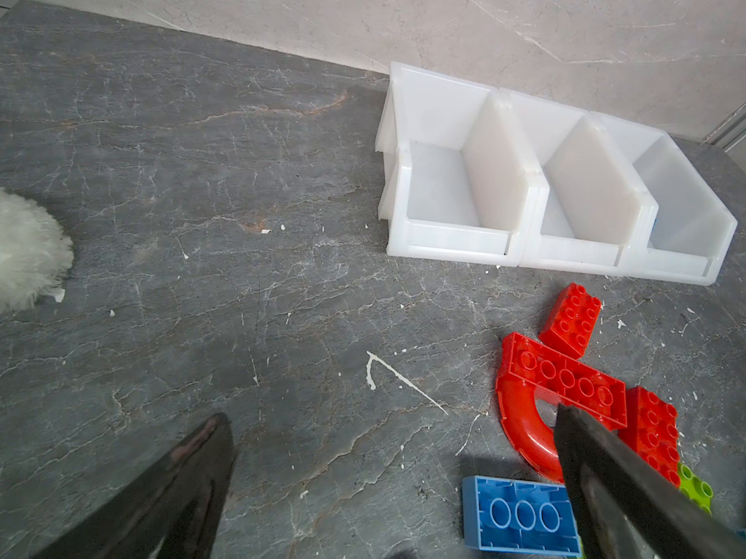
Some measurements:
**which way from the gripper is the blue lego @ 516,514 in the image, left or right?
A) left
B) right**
B

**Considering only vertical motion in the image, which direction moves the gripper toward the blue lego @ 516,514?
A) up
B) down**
B

